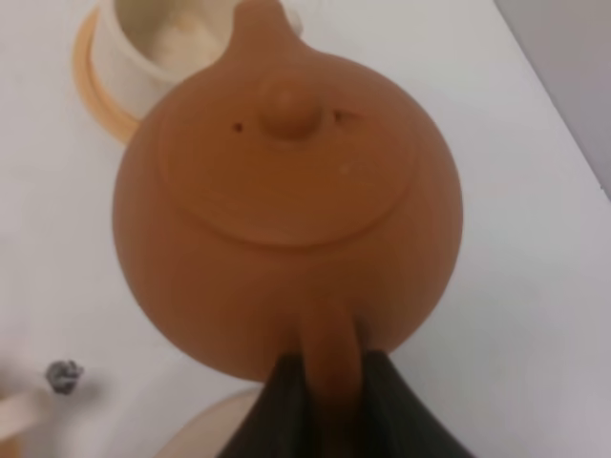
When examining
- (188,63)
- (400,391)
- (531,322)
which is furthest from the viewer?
(531,322)

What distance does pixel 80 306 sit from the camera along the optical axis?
19.1 centimetres

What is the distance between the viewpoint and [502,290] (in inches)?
10.57

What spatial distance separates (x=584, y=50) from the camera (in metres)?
0.34

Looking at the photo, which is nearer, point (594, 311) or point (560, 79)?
point (594, 311)

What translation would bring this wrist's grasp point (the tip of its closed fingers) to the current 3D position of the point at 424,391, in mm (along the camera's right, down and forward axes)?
(44, 35, 116)

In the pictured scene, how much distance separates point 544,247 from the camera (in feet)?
0.95

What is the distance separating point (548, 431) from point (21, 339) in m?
0.21

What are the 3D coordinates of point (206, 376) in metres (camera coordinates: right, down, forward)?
(-0.035, 0.050, 0.201)

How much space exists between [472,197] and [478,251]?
2.6 cm

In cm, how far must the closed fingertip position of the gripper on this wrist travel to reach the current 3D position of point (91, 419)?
9.8

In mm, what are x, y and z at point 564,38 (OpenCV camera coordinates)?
(152, -114, 349)

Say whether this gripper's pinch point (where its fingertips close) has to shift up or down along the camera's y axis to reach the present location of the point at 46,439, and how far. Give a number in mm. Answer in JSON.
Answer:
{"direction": "down", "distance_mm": 33}

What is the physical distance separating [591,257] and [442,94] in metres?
0.11

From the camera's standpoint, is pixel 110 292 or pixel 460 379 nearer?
pixel 110 292

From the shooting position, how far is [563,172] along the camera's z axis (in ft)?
1.02

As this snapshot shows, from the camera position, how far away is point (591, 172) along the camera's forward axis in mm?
321

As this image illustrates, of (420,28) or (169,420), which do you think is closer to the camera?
(169,420)

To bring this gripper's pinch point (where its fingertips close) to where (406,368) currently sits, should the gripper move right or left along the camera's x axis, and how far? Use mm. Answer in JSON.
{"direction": "right", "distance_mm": 37}

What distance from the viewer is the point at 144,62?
179 millimetres

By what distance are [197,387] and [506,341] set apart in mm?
141

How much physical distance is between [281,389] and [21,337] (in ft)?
0.39

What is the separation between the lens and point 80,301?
0.19m

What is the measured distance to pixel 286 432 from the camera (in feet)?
0.28

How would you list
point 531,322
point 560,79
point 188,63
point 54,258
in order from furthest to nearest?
1. point 560,79
2. point 531,322
3. point 188,63
4. point 54,258

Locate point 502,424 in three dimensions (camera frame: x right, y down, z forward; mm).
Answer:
(82, 82, 248)

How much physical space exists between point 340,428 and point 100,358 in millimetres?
118
